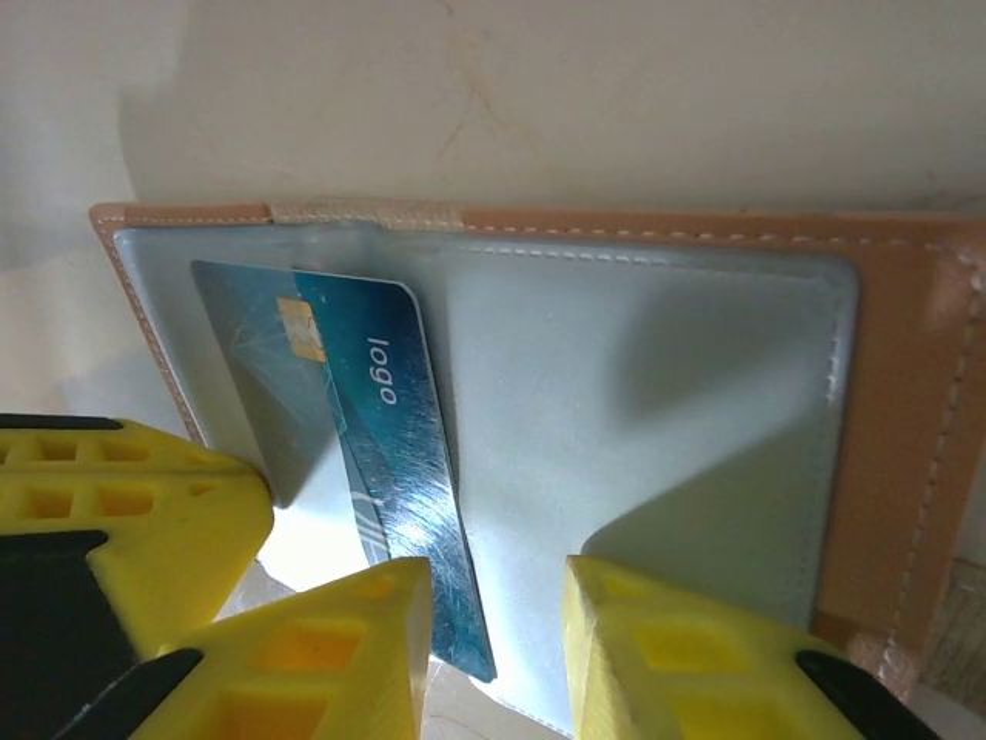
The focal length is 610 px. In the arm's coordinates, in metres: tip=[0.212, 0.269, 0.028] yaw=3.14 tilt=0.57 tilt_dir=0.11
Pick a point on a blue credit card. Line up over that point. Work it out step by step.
Blue credit card: pixel (393, 417)
Where the gripper would land: (526, 551)
Error right in the image ≈ -0.025 m
Error up in the image ≈ 0.019 m
Image right, in the arm's axes = (cos(yaw), sin(yaw)) = (cos(3.14), sin(3.14)) = (-1.000, 0.002)
Image up, in the arm's axes = (-sin(yaw), cos(yaw)) = (-0.002, -1.000)
Move = error right × image right + error up × image up = -0.025 × (-1.000, 0.002) + 0.019 × (-0.002, -1.000) = (0.025, -0.019) m
New position = tip + move = (0.212, 0.269) + (0.025, -0.019) = (0.237, 0.250) m
Length of the move = √(0.025² + (-0.019)²) = 0.031 m
Lined up already (within 0.02 m)? 0.031 ≥ 0.02, so no
